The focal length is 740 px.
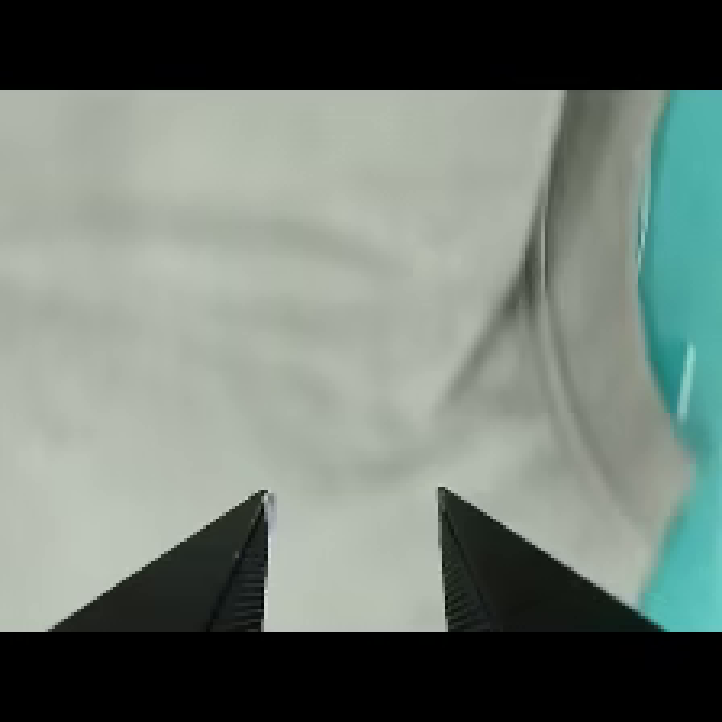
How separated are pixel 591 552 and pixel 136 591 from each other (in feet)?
0.676

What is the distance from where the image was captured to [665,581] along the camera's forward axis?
266 millimetres

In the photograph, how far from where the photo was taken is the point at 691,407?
251 mm

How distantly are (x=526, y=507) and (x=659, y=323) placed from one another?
80 millimetres

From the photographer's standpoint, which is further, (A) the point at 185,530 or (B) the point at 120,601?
(A) the point at 185,530

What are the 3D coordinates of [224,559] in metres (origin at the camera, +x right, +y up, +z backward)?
(-0.016, -0.027, -0.128)

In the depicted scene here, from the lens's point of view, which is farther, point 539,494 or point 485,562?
point 539,494

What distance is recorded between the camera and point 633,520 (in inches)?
10.43

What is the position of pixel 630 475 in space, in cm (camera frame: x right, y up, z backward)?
(11.2, -2.6, -26.1)

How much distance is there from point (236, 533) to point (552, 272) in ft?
0.535

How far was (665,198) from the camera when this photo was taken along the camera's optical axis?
237 mm

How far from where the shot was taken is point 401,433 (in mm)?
285

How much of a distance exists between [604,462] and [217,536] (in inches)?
6.87

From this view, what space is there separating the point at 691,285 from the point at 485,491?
3.94 inches

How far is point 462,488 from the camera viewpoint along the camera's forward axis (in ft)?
0.926

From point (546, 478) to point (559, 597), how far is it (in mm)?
162

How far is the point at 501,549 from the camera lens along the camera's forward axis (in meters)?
0.136

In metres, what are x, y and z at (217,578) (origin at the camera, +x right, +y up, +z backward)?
(-0.016, -0.029, -0.122)

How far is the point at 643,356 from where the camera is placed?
9.87 inches

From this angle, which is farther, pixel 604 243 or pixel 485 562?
pixel 604 243

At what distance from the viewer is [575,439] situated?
0.868 ft
